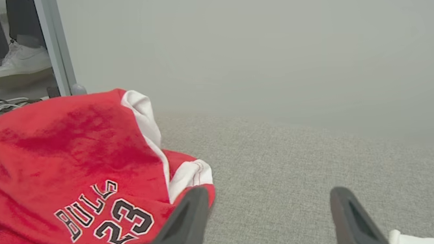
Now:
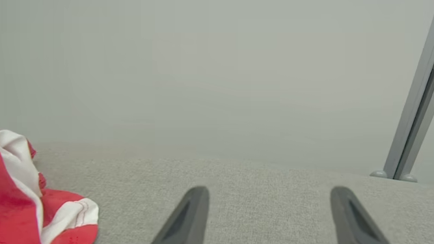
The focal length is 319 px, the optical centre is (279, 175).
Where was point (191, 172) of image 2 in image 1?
[289, 139]
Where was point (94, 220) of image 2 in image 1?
[209, 180]
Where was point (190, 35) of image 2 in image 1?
[276, 2]
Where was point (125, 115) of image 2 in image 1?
[209, 87]
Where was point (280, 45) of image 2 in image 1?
[371, 8]
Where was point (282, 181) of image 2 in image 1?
[384, 151]
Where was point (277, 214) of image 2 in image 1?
[387, 183]
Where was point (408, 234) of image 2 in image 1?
out of view
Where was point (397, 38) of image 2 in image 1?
out of view
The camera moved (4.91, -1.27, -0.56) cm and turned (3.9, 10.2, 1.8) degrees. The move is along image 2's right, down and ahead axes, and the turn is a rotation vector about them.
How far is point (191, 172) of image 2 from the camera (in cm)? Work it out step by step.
Match in image 1: (289, 139)
Lens distortion: small
Corrected for the turn = (289, 139) rotated by (-3.9, -10.2, -1.8) degrees = (231, 161)
Parallax in x = 231 - 191 = 40 px
Pixels from centre = 231 - 279 = -48 px
Depth = (focal length * move right - pixels from centre * move ahead) / parallax = (319 * 4.91 - (-48) * (-0.56)) / 40 = (1566.29 - 26.88) / 40 = 1539.41 / 40 = 38.5 cm
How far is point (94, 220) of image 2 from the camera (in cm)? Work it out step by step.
Match in image 1: (209, 180)
Lens distortion: small
Corrected for the turn = (209, 180) rotated by (-3.9, -10.2, -1.8) degrees = (147, 206)
Parallax in x = 147 - 94 = 53 px
Pixels from centre = 147 - 279 = -132 px
Depth = (focal length * move right - pixels from centre * move ahead) / parallax = (319 * 4.91 - (-132) * (-0.56)) / 53 = (1566.29 - 73.92) / 53 = 1492.37 / 53 = 28.2 cm
